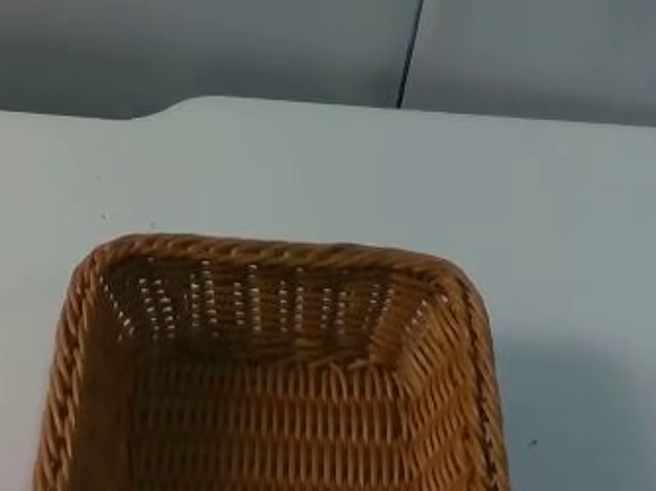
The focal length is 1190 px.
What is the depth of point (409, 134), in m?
0.75
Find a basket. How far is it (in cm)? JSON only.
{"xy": [285, 397], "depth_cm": 60.3}
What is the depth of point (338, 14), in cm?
75.1
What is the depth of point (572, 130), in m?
0.76
